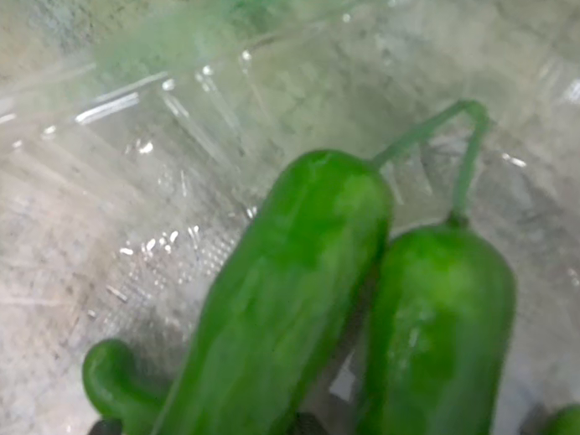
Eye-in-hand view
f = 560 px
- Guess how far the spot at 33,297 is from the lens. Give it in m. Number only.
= 0.130
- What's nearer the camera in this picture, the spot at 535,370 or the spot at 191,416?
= spot at 191,416
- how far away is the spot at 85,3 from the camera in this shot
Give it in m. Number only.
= 0.138
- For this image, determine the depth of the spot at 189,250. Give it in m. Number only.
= 0.126
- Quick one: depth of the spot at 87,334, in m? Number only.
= 0.127
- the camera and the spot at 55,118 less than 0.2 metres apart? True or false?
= True.
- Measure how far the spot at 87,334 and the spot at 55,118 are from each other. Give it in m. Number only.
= 0.051
